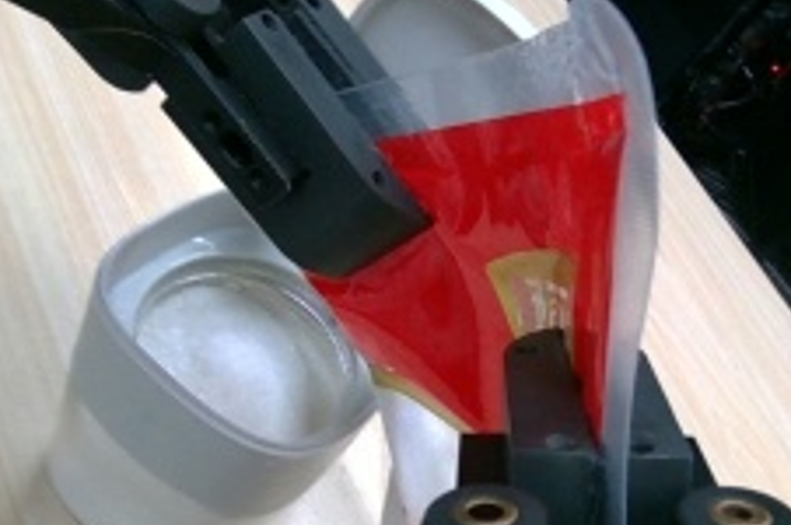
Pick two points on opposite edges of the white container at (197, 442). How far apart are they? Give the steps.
True size: about 6.7 cm
Edge pixels: (90, 301), (300, 491)
Size in pixels = sqrt((300 - 90)^2 + (491 - 301)^2) = 283 px
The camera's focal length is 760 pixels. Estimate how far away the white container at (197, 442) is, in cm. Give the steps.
Depth = focal length * true size / size in pixels = 760 * 6.7 / 283 = 18.0 cm
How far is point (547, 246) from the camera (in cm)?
10.0
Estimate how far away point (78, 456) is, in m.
0.212
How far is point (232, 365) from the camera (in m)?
0.209
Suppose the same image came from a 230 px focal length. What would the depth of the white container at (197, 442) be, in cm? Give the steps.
Depth = focal length * true size / size in pixels = 230 * 6.7 / 283 = 5.4 cm
